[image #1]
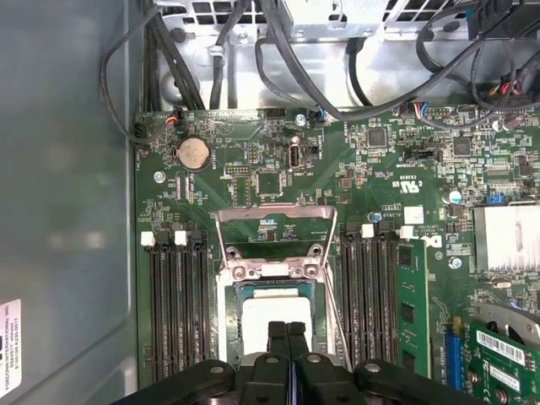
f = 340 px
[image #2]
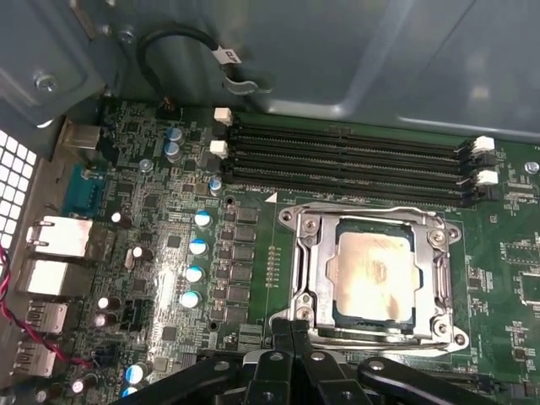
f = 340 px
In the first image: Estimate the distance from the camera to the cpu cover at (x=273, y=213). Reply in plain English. Its depth is about 0.220m.
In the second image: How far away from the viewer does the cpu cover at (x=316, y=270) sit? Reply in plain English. 0.172m.
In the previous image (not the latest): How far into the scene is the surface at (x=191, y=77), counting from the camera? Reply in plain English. Roughly 0.237m from the viewpoint.
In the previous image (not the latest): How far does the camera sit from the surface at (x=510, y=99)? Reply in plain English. I'd say 0.223m.
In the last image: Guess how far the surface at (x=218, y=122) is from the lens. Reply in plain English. It's roughly 0.183m from the lens.
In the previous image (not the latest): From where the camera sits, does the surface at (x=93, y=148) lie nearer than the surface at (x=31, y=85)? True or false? False
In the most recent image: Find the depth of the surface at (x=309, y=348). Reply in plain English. 0.126m or so.
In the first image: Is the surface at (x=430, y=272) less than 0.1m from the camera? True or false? False
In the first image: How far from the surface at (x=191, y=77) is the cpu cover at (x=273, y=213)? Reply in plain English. Roughly 0.114m.
